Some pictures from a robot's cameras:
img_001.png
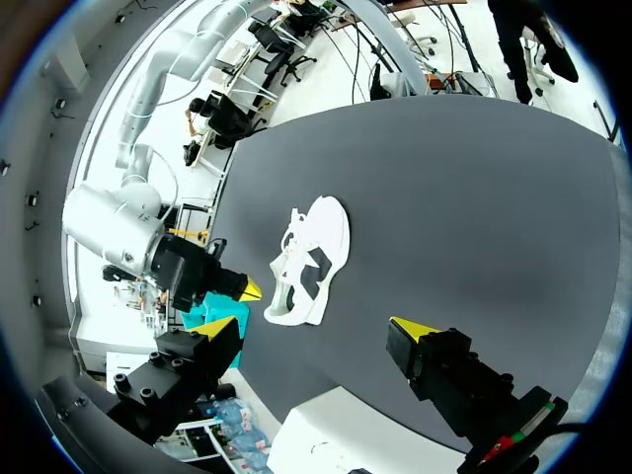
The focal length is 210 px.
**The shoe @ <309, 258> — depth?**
502mm

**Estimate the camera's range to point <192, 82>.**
2120mm

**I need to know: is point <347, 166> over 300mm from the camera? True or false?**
True

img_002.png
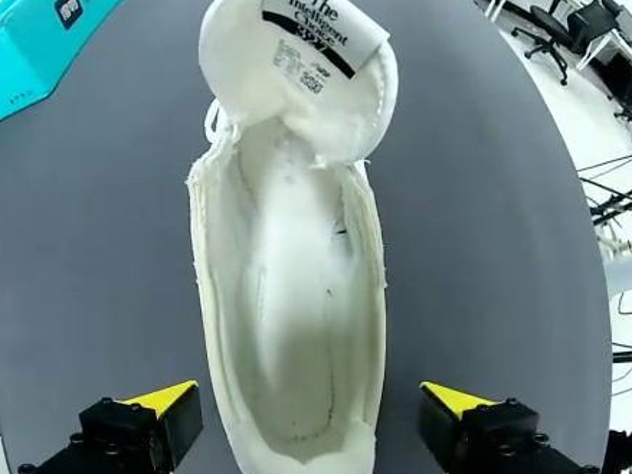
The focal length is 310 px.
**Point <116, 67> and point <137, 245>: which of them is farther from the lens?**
Point <116, 67>

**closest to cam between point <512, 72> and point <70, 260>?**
Point <70, 260>

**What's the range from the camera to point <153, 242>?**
204mm

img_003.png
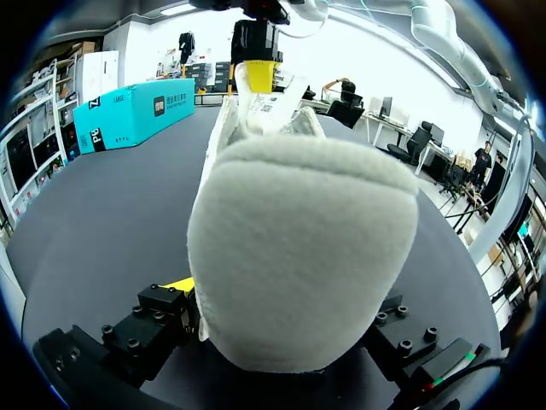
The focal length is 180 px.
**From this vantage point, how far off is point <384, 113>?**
2336mm

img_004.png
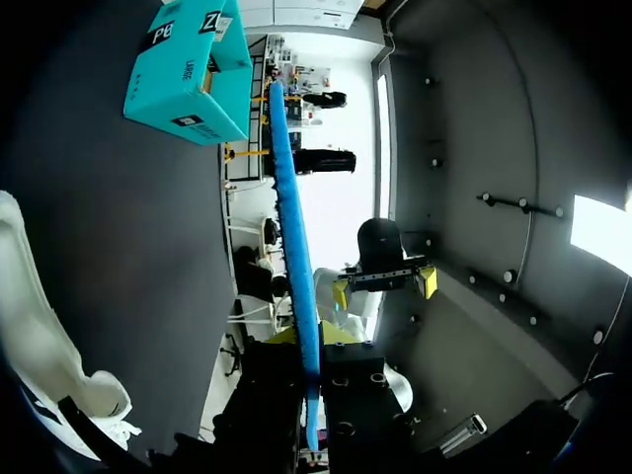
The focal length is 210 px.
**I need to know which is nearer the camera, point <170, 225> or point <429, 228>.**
Point <170, 225>

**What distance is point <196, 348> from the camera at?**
454mm

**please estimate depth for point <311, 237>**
3240mm

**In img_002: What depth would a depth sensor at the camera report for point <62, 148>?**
226mm

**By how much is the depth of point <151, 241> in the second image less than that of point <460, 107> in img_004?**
1674mm

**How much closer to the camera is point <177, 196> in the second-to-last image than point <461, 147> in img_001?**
83mm

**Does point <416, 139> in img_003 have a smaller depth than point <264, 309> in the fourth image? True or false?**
True

